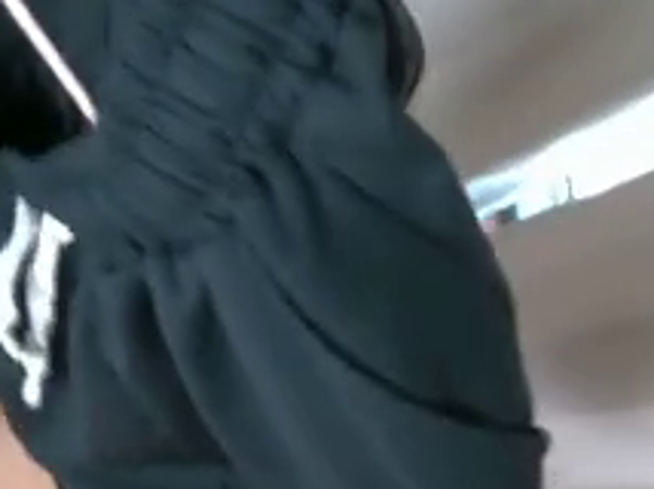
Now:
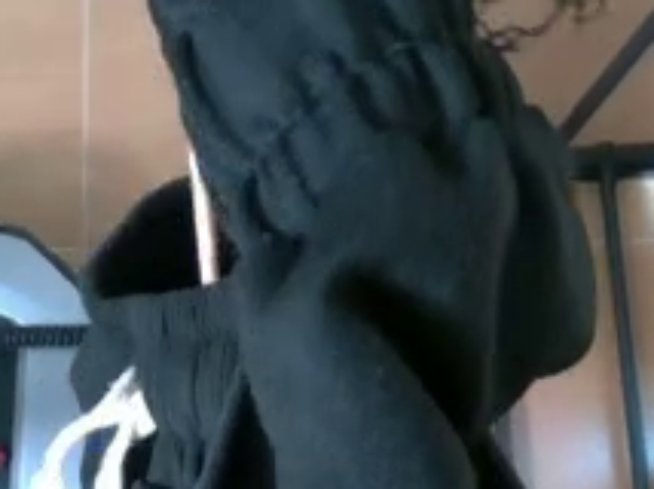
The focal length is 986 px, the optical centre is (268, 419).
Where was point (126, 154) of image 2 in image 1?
out of view
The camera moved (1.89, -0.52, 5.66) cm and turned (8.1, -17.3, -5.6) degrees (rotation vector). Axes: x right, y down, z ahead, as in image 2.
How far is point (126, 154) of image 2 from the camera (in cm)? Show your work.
Match in image 1: out of view, so can't triangulate
Depth by eye ~ 123.7 cm
